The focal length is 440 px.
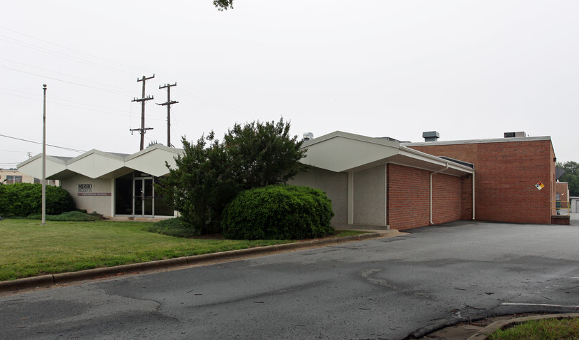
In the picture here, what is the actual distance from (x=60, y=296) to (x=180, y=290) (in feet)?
5.58

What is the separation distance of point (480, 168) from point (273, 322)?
77.1ft

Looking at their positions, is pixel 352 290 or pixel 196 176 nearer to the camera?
pixel 352 290

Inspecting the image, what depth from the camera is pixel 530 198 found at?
24191mm

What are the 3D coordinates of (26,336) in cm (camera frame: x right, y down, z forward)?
(-272, 173, 458)

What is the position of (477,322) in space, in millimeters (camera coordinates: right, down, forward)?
(2149, 1750, 5040)

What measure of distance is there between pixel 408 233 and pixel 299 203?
5.65m

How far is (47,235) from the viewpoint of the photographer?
1332 centimetres

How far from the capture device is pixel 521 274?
7.90 metres

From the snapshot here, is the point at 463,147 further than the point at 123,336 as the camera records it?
Yes

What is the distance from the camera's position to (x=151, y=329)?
4823mm

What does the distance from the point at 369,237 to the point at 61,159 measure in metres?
19.8

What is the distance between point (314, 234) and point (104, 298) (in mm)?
7770

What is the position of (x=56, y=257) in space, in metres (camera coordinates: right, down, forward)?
(-4.70, 1.76, 8.87)

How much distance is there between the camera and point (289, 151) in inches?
607

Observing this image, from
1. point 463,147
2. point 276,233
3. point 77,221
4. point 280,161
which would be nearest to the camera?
point 276,233

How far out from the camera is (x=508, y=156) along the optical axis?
2472cm

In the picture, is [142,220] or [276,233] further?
[142,220]

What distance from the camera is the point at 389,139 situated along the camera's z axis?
2477 centimetres

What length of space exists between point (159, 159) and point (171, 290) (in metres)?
15.1

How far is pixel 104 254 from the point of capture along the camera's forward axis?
9.34 meters

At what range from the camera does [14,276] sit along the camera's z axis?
23.4ft

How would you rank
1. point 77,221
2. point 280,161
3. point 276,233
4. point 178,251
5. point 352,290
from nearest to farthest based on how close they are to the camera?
point 352,290 → point 178,251 → point 276,233 → point 280,161 → point 77,221
